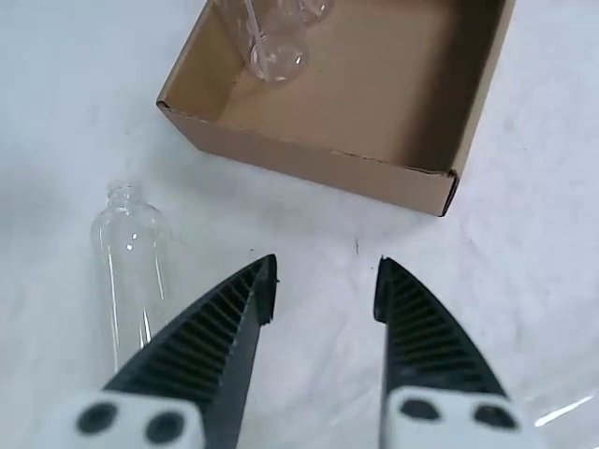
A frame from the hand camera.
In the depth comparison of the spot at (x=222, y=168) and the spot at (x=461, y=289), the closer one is the spot at (x=461, y=289).
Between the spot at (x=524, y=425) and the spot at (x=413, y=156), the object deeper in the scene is the spot at (x=413, y=156).
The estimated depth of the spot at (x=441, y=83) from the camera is 10.3in.
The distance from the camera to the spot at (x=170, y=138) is 11.0in.
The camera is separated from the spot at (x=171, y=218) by 10.1in.
